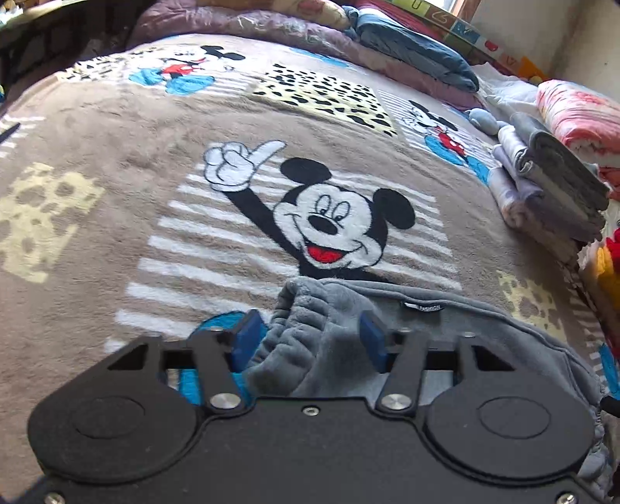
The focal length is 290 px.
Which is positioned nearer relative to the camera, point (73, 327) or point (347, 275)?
point (73, 327)

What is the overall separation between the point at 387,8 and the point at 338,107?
98.1 cm

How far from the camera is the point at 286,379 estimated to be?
124mm

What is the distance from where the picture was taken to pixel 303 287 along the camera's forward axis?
6.13 inches

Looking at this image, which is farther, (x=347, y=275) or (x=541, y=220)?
(x=541, y=220)

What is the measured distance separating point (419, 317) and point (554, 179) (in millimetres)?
355

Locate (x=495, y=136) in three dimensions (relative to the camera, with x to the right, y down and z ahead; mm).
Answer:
(634, -393, 794)

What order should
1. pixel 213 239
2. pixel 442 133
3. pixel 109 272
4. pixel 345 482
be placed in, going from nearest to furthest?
pixel 345 482 → pixel 109 272 → pixel 213 239 → pixel 442 133

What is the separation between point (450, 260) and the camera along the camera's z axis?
0.939 feet

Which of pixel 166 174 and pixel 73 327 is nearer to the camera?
pixel 73 327

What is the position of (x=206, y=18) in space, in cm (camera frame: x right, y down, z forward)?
(-37.1, -82.0, 72.2)

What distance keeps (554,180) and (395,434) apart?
0.475 meters

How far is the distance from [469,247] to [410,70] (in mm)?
846

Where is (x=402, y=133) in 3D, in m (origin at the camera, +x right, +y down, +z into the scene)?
(0.167, -0.216, 0.486)

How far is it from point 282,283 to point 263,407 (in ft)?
0.502

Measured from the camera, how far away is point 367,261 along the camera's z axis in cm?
25.1

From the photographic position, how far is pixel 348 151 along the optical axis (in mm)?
373

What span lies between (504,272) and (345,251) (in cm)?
22.8

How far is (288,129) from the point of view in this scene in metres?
0.372

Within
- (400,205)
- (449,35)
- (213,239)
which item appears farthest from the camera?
(449,35)

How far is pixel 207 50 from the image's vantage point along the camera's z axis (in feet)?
1.869

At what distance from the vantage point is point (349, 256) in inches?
9.79

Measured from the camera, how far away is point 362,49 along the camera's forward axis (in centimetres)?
81.1
